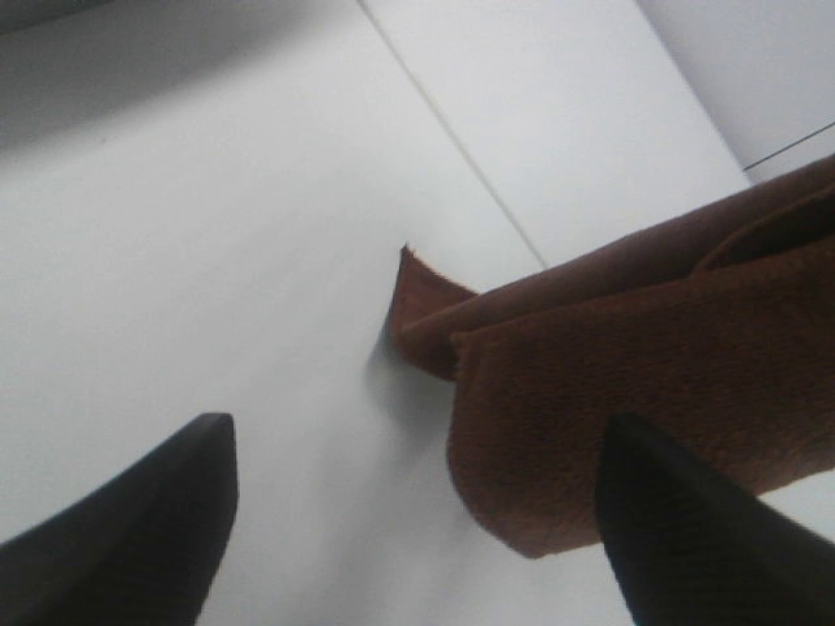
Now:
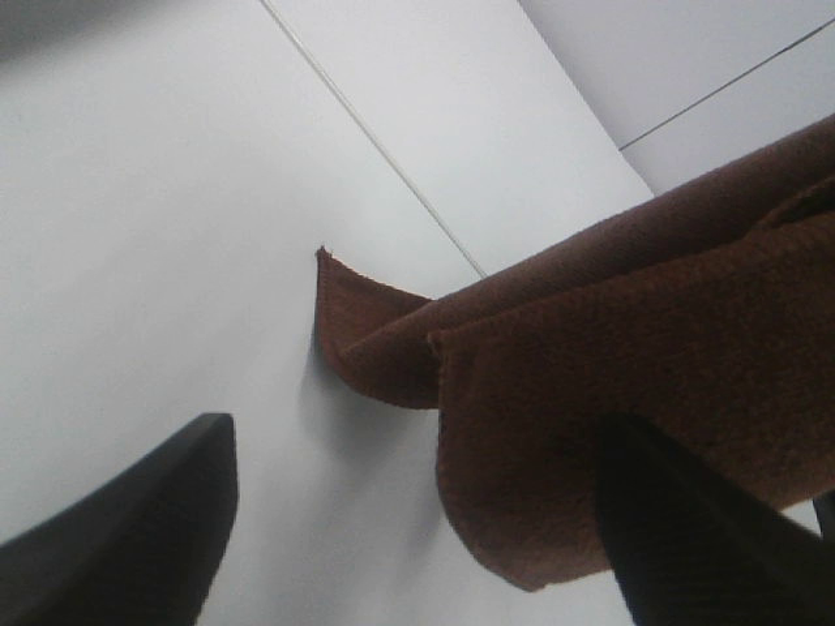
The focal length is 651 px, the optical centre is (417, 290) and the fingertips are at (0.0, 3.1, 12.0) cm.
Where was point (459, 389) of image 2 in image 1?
[468, 382]
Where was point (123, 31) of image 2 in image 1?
[258, 65]
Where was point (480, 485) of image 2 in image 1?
[478, 460]
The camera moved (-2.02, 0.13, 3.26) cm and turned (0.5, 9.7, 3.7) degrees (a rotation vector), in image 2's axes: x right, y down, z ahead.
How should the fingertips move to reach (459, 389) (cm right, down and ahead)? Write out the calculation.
Match in image 1: (468, 382)
Lens distortion: small
Without the rotation = (468, 382) rotated by (-0.5, -9.7, -3.7) degrees = (364, 388)
Shift in x = 364 - 459 = -95 px
Pixels from centre = 364 - 417 = -53 px
Depth = (focal length * move right - pixels from centre * move ahead) / shift = (651 * (-2.02) - (-53) * 3.26) / (-95) = (-1315.02 - (-172.78)) / (-95) = -1142.24 / (-95) = 12.0 cm
Right of the camera = (x - centre x) * depth / focal length = (459 - 417) * 12.0 / 651 = 0.8 cm
Down from the camera = (y - centre y) * depth / focal length = (389 - 290) * 12.0 / 651 = 1.8 cm
From the fingertips = (right, down, depth) - fingertips = (0.8, 1.8, 12.0) - (0.0, 3.1, 12.0) = (0.8, -1.3, 0.0) cm
Would the fingertips close on that exact spot? maybe
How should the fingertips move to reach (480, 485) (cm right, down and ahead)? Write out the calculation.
Match in image 1: (478, 460)
Lens distortion: small
Without the rotation = (478, 460) rotated by (-0.5, -9.7, -3.7) degrees = (379, 465)
Shift in x = 379 - 480 = -101 px
Pixels from centre = 379 - 417 = -38 px
Depth = (focal length * move right - pixels from centre * move ahead) / shift = (651 * (-2.02) - (-38) * 3.26) / (-101) = (-1315.02 - (-123.88)) / (-101) = -1191.14 / (-101) = 11.8 cm
Right of the camera = (x - centre x) * depth / focal length = (480 - 417) * 11.8 / 651 = 1.1 cm
Down from the camera = (y - centre y) * depth / focal length = (485 - 290) * 11.8 / 651 = 3.5 cm
From the fingertips = (right, down, depth) - fingertips = (1.1, 3.5, 11.8) - (0.0, 3.1, 12.0) = (1.1, 0.4, -0.2) cm
Would the fingertips close on that exact spot? yes
